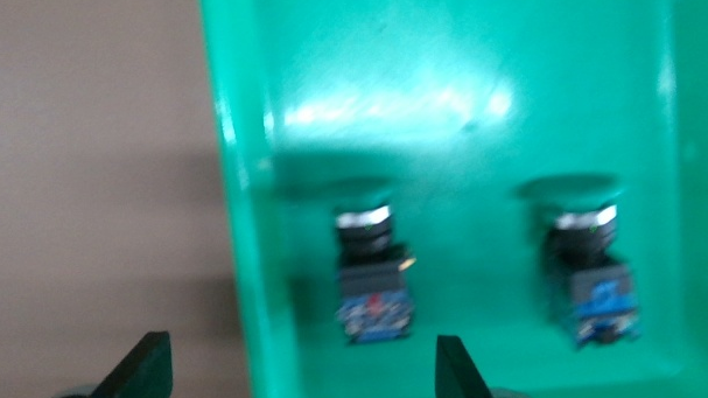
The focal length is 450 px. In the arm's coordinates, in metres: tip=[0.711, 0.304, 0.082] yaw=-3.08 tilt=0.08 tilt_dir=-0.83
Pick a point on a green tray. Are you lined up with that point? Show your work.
Green tray: at (429, 41)
Spot straight below the gripper: (324, 283)
Gap right in the picture ≈ 0.058 m
Gap up in the picture ≈ 0.129 m
Picture right, in the arm's axes = (cos(yaw), sin(yaw)) = (cos(-3.08), sin(-3.08)) = (-0.998, -0.062)
Picture up, in the arm's axes = (-sin(yaw), cos(yaw)) = (0.062, -0.998)
Move = gap right × picture right + gap up × picture up = 0.058 × (-0.998, -0.062) + 0.129 × (0.062, -0.998) = (-0.050, -0.132) m
New position = tip + move = (0.711, 0.304) + (-0.050, -0.132) = (0.661, 0.172) m
Length of the move = √((-0.050)² + (-0.132)²) = 0.141 m
Lined up (within 0.02 m)? 0.141 ≥ 0.02, so no
